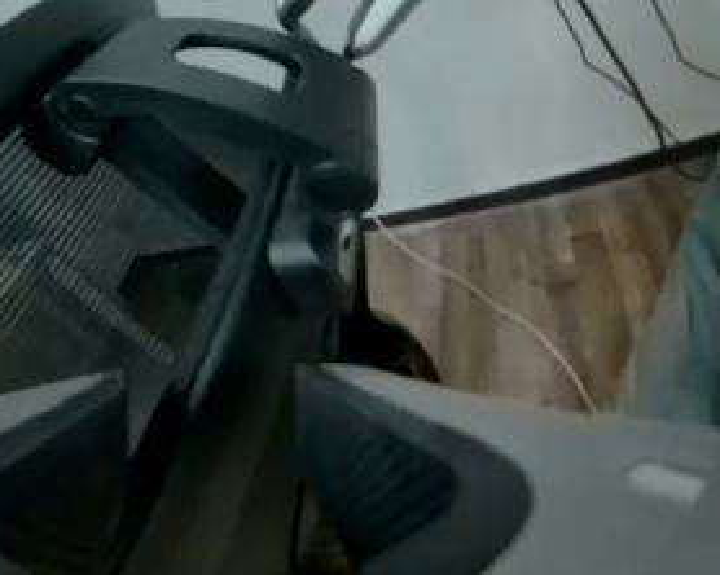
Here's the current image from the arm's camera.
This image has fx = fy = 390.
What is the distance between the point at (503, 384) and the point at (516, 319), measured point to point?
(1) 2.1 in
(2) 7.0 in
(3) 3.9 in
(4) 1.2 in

(2)

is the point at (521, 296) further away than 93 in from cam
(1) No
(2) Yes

(1)

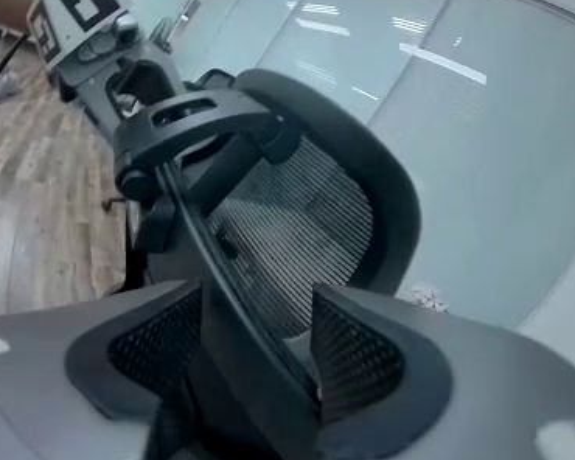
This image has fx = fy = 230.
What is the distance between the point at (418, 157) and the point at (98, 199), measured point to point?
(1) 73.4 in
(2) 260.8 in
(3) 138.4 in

(1)

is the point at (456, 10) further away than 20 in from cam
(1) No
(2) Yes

(2)

